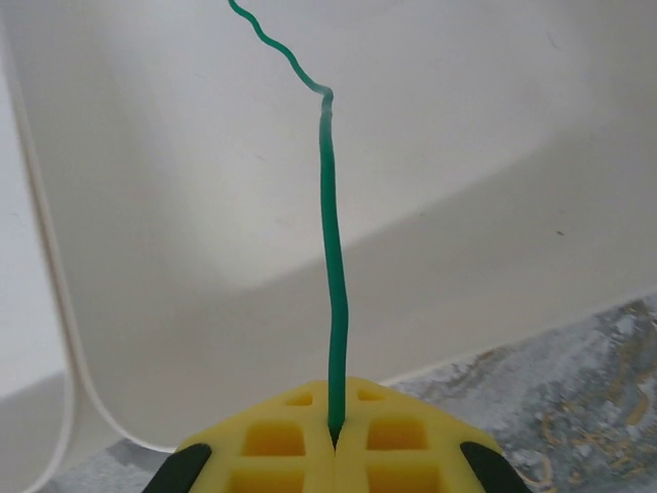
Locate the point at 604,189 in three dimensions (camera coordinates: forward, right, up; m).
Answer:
(0.169, 0.117, 0.024)

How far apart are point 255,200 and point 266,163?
0.073 feet

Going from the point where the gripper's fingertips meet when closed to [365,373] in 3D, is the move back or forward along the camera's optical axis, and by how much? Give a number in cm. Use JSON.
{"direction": "forward", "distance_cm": 11.1}

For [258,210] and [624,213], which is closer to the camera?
[624,213]

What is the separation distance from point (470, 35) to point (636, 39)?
68 mm

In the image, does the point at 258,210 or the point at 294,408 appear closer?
the point at 294,408

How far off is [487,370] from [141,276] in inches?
7.31

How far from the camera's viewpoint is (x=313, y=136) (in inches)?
8.77

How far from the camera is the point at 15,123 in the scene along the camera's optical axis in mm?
204

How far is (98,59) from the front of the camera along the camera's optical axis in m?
0.26

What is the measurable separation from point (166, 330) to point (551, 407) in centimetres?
19.5

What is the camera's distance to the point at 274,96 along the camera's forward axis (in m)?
0.23

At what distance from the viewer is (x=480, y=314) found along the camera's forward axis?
0.614 ft

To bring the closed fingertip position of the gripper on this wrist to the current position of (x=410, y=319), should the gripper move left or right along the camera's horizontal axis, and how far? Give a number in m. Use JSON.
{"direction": "right", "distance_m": 0.039}

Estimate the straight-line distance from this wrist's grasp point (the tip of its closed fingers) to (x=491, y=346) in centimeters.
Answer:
11.8

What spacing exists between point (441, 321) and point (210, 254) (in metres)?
0.14

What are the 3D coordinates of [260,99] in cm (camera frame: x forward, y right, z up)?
(23.7, -4.1, 8.8)

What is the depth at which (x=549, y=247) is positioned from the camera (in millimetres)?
177

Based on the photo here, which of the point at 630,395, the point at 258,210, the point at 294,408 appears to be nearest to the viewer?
the point at 294,408

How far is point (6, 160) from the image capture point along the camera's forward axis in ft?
1.07

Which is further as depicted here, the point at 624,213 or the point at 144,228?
the point at 144,228

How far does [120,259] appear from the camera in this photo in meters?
0.21

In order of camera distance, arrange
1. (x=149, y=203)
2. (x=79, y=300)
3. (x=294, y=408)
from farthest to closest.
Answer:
1. (x=149, y=203)
2. (x=79, y=300)
3. (x=294, y=408)

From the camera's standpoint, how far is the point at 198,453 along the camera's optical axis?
61mm

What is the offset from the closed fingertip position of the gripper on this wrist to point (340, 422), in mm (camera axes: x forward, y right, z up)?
(-24, 1, 5)

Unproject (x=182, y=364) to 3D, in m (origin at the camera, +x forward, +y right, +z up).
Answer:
(0.218, -0.081, -0.064)
